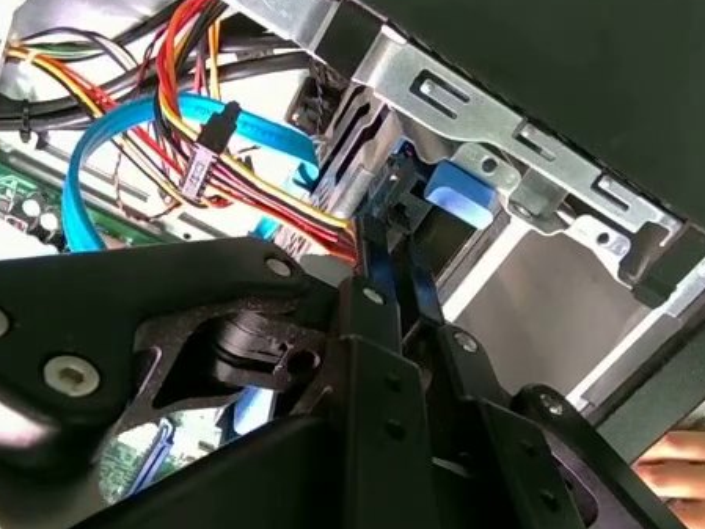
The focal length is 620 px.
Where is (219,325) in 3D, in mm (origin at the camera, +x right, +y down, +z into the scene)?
(-23, 11, 106)

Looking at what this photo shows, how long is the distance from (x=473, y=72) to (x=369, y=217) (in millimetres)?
46

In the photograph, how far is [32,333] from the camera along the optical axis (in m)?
0.071

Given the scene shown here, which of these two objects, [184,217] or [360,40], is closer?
[360,40]

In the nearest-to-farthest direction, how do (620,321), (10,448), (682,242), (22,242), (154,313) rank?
(10,448) < (154,313) < (682,242) < (620,321) < (22,242)

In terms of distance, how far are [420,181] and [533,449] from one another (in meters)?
0.078

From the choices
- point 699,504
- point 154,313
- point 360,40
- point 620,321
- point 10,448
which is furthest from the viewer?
point 699,504

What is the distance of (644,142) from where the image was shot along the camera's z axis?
0.129 m

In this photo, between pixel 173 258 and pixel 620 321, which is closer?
pixel 173 258

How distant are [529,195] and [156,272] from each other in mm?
99

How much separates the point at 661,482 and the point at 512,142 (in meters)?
0.330

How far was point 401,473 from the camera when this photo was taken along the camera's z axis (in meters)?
0.076

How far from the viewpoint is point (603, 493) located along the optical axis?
10.4 centimetres

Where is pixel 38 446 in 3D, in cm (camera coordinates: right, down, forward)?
(-3.4, 2.0, 6.5)

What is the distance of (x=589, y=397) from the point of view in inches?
6.57

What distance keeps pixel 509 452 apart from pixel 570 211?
0.083m

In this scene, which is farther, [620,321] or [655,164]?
[620,321]

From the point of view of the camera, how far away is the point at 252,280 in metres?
0.105

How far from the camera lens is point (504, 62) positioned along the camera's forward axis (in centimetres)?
12.1

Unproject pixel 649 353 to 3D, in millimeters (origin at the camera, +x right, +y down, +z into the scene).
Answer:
(76, 23, 160)

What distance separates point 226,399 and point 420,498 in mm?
46

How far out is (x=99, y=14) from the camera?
27.1cm

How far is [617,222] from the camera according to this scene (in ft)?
0.468
